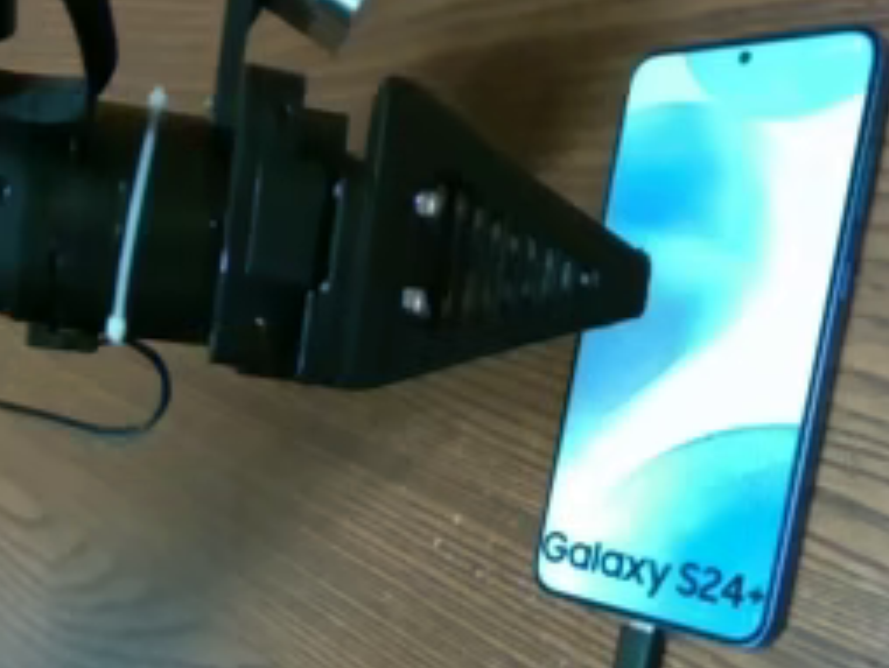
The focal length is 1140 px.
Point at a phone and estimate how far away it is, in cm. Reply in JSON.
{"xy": [750, 113], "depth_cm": 29.6}
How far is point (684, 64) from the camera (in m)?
0.312
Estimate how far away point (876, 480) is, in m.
0.273
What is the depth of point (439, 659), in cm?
36.1
